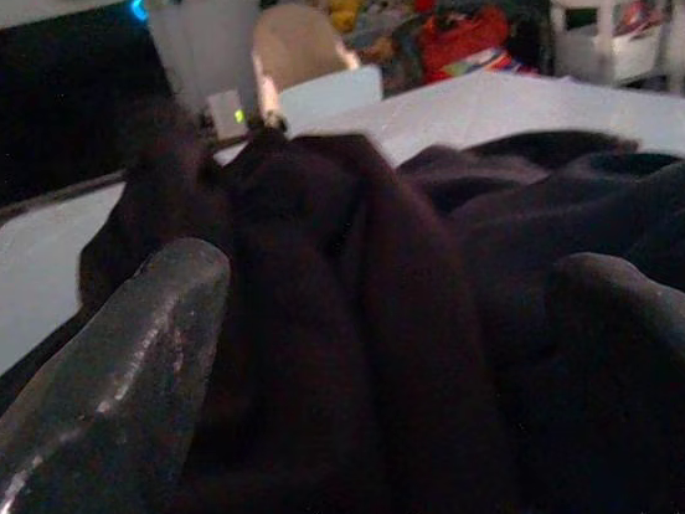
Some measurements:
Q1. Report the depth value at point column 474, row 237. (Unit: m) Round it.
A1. 0.20 meters

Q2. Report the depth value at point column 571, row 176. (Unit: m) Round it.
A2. 0.21 meters

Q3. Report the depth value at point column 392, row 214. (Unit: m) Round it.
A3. 0.18 meters

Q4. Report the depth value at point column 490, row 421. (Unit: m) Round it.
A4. 0.13 meters

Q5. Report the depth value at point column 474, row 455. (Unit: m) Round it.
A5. 0.12 meters

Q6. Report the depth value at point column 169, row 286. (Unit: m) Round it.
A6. 0.08 meters

